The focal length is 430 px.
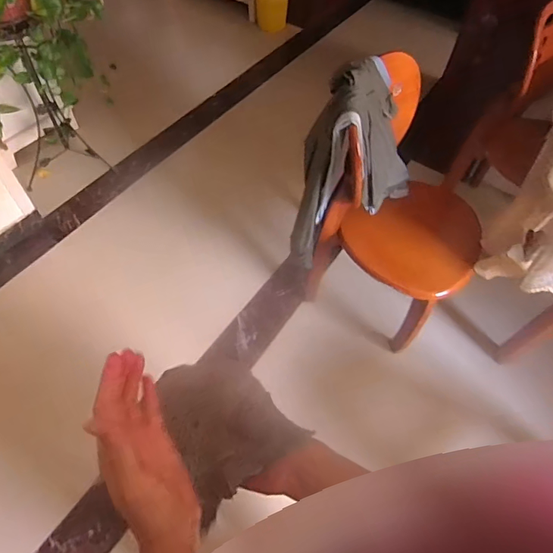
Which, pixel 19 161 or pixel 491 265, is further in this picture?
pixel 19 161

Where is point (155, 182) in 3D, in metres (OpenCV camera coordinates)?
(-0.537, -0.424, 1.838)

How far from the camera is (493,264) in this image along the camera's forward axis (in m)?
1.186

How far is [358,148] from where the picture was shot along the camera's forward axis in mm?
942

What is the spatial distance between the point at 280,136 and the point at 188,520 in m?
1.615

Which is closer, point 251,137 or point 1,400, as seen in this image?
point 1,400

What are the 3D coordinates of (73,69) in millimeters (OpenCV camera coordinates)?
(-847, -867, 1663)

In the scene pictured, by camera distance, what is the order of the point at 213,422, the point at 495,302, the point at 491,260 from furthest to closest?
the point at 495,302 > the point at 491,260 > the point at 213,422

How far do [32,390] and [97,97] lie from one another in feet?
4.045

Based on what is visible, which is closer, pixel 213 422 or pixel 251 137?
pixel 213 422

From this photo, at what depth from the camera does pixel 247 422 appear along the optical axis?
1.369 feet

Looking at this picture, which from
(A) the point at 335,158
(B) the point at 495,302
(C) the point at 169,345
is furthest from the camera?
(C) the point at 169,345

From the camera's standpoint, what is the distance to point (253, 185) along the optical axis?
1807mm

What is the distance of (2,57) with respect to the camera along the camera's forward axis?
130.1 centimetres

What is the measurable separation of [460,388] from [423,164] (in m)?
1.111

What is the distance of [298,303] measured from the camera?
1.626 metres

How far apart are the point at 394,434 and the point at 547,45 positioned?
1.394m

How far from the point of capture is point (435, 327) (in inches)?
59.82

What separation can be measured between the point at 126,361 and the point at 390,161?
3.166ft

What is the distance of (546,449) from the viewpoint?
1088mm

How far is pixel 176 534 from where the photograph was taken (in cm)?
33.2

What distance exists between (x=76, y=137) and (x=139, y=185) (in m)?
0.376

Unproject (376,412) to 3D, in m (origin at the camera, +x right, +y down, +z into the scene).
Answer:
(0.352, 0.470, 1.594)
